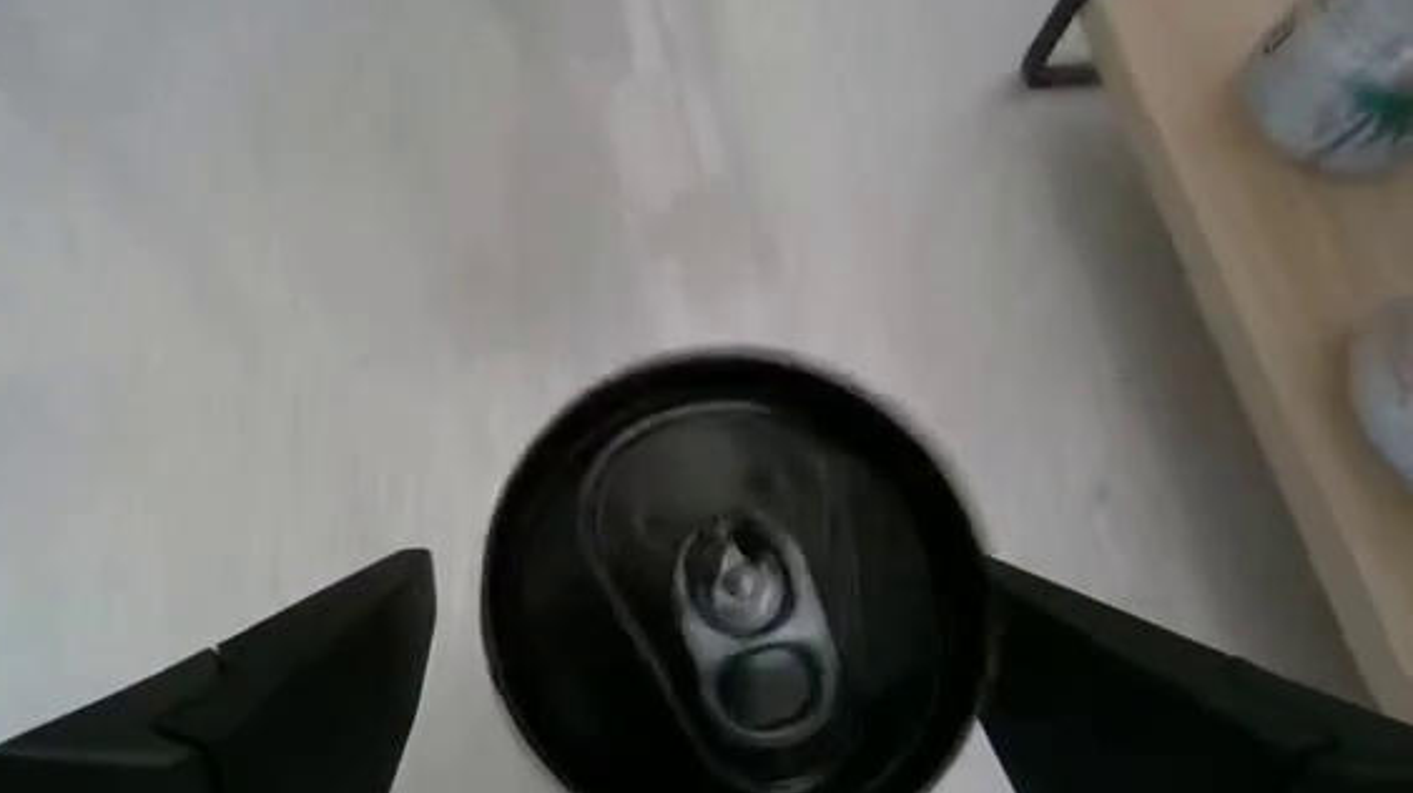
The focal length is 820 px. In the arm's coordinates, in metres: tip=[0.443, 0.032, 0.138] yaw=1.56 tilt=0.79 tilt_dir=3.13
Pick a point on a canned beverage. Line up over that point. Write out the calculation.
Canned beverage: pixel (1326, 81)
Spot straight below the gripper: (658, 711)
Error right in the picture ≈ 0.187 m
Error up in the picture ≈ 0.161 m
Picture right, in the arm's axes = (cos(yaw), sin(yaw)) = (cos(1.56), sin(1.56)) = (0.011, 1.000)
Picture up, in the arm's axes = (-sin(yaw), cos(yaw)) = (-1.000, 0.011)
Move = error right · picture right + error up · picture up = 0.187 · (0.011, 1.000) + 0.161 · (-1.000, 0.011) = (-0.159, 0.189) m
Goal = tip + move = (0.443, 0.032) + (-0.159, 0.189) = (0.284, 0.221) m
Distance to move = √((-0.159)² + 0.189²) = 0.247 m
Already lined up (within 0.02 m)? 0.247 ≥ 0.02, so no
